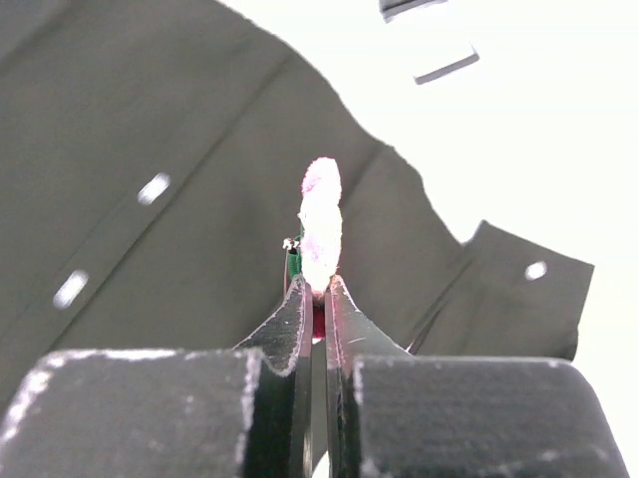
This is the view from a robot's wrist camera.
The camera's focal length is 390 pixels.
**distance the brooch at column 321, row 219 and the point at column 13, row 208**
0.25 m

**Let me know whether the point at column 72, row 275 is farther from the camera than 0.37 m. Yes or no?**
No

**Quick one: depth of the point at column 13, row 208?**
0.26 m

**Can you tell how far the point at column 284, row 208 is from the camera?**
0.29 m

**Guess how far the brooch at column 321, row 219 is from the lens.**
0.12 m

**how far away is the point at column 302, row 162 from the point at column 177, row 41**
0.13 m

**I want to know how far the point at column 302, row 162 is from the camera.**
0.29 m

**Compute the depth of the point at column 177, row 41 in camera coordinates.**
0.29 m

